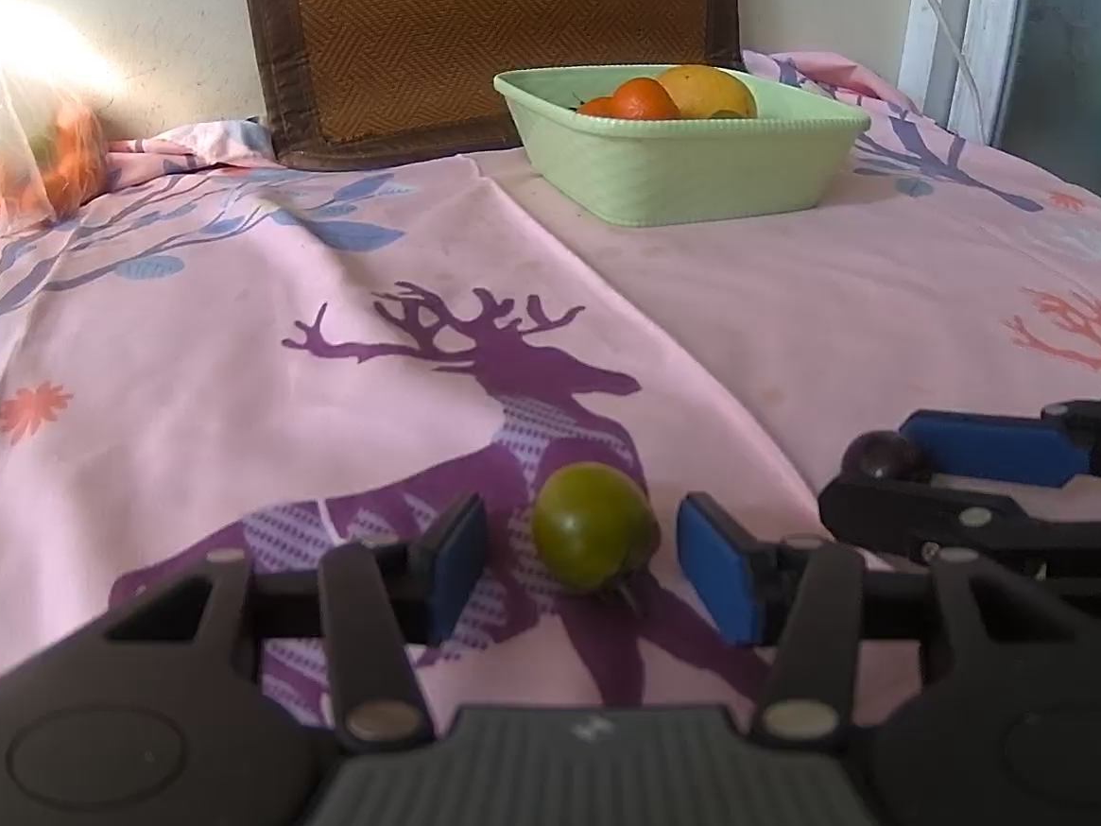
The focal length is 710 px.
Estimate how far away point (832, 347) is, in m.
0.24
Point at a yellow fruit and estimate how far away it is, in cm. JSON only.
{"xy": [704, 91], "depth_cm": 35.2}
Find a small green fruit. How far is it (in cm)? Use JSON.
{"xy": [593, 522], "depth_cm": 14.3}
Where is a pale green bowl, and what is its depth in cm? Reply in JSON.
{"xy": [625, 172], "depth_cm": 30.4}
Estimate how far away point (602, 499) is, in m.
0.14
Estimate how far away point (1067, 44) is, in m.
0.52
